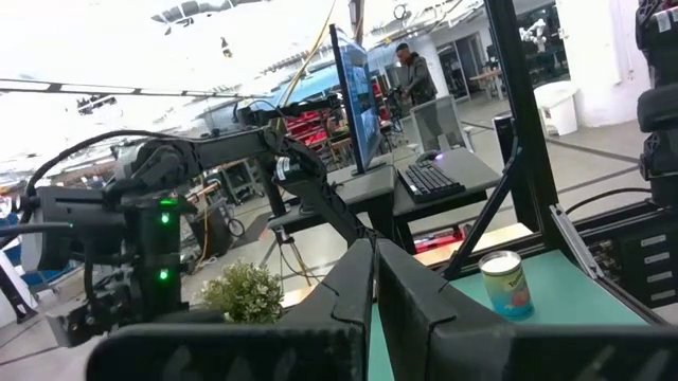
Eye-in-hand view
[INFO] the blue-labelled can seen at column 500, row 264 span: 11.0 cm
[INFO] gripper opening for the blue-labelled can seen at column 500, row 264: 6.4 cm
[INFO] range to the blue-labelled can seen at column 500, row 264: 57.8 cm
